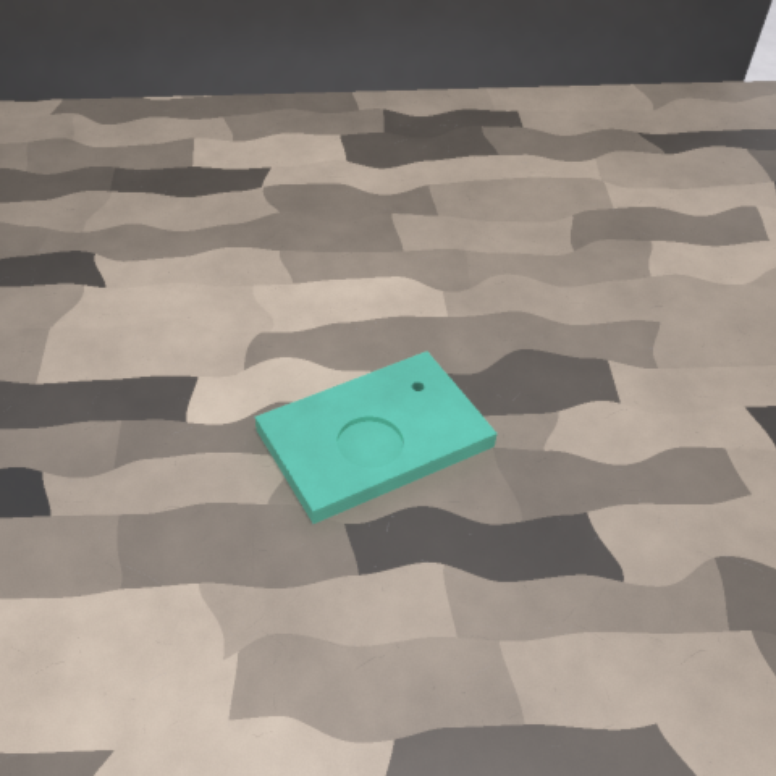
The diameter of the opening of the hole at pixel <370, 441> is 40 millimeters.
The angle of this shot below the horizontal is 47 degrees.
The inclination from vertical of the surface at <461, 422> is 90 degrees.
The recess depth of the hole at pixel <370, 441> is 5 millimeters.
